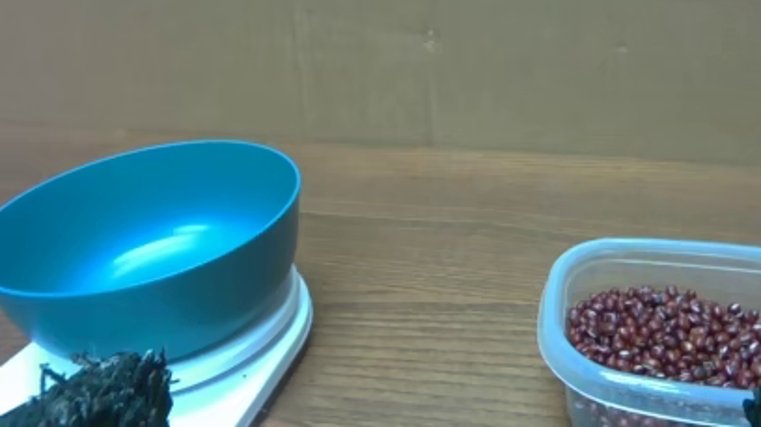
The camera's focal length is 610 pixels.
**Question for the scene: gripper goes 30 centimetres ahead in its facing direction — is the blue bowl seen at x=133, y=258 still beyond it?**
no

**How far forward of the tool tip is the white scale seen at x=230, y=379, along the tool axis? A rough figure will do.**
17 centimetres

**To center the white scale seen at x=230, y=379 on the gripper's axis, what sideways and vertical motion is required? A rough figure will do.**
left: 13 centimetres; down: 17 centimetres

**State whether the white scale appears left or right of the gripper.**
left

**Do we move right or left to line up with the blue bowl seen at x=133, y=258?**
left

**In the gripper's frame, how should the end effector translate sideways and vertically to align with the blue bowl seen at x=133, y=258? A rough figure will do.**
left: 22 centimetres; down: 15 centimetres

